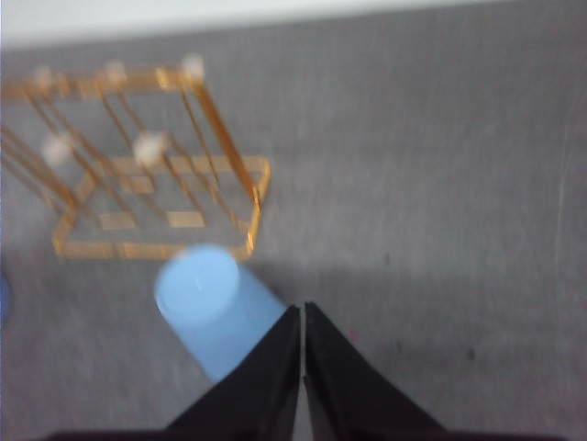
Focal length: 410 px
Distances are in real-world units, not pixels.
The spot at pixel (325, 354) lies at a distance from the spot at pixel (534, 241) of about 333 millimetres.
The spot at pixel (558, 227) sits 363 millimetres from the camera.
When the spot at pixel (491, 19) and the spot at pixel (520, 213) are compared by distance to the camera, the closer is the spot at pixel (520, 213).
